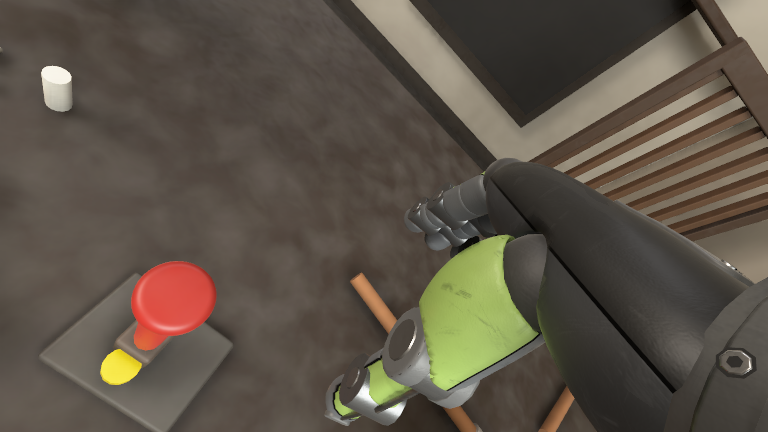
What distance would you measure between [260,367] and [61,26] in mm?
335

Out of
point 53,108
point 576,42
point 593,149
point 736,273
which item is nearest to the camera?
point 736,273

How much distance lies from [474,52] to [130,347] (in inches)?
78.23

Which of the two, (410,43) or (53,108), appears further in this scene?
(410,43)

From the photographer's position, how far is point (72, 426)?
210mm

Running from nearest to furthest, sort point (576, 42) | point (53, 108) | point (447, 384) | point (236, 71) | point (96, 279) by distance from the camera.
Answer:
1. point (447, 384)
2. point (96, 279)
3. point (53, 108)
4. point (236, 71)
5. point (576, 42)

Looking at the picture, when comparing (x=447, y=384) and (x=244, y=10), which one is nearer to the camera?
(x=447, y=384)

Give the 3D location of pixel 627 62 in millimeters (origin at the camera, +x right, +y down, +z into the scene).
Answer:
(1171, -738, 1699)

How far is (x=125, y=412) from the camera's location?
22.1cm

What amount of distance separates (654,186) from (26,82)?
2.26 metres

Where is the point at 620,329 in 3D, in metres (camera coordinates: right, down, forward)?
(0.039, 0.019, 0.058)

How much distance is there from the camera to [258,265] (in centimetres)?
31.9

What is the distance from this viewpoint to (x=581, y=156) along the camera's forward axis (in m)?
2.06

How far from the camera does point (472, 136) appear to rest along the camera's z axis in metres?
2.23

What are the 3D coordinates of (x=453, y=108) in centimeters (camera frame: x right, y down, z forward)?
(42.9, -66.3, 217.8)

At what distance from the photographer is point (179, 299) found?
0.13 m

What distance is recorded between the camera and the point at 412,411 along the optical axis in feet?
1.15

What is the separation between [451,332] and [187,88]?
37.0 centimetres

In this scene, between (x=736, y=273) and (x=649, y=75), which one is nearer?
(x=736, y=273)

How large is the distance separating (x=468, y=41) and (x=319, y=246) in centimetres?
180.7

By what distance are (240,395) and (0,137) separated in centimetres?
24.9

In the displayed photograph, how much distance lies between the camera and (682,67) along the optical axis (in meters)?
1.63

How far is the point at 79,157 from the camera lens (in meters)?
0.27
